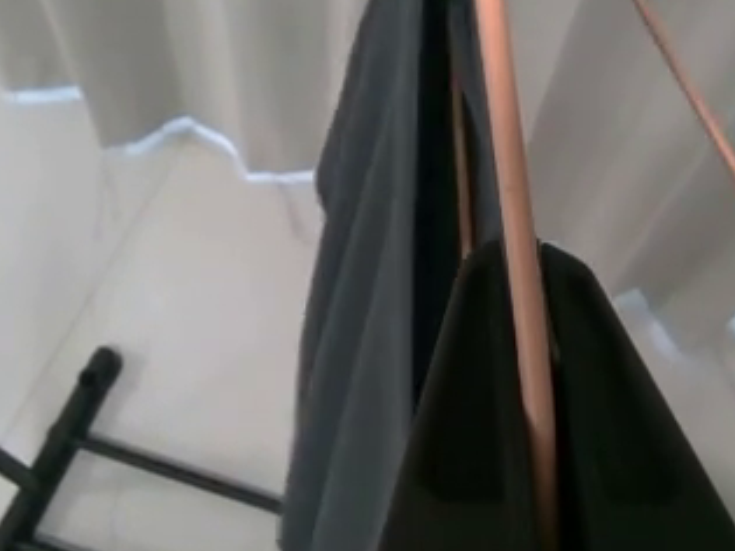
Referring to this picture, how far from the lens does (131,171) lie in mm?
1266

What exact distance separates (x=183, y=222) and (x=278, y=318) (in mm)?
222

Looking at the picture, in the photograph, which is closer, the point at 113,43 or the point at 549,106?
the point at 549,106

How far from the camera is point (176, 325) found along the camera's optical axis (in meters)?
1.16

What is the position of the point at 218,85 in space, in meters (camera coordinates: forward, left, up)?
(1.172, 0.220, 0.285)

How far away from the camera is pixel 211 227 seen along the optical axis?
1233mm

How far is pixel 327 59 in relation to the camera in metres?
1.03

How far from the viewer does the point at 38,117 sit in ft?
4.25

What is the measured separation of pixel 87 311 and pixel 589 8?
81.8cm

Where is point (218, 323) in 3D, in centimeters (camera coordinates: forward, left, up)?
(116.4, 21.9, -7.2)

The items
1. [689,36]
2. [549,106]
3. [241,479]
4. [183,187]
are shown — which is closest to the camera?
[689,36]

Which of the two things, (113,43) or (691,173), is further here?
(113,43)

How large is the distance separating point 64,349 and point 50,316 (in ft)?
0.19

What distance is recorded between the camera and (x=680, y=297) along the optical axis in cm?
111.7

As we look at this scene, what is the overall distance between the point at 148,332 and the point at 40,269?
0.19 meters

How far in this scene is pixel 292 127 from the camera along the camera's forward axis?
117.5 centimetres

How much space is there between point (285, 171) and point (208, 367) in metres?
0.35

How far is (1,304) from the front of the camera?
45.49 inches

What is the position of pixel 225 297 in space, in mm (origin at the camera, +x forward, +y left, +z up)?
(1184, 212, -34)

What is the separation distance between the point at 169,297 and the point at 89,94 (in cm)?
32.1

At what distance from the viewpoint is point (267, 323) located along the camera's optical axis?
1169 mm

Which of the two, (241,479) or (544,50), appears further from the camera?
(241,479)

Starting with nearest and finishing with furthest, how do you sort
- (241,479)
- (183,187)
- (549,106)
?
(549,106) → (241,479) → (183,187)
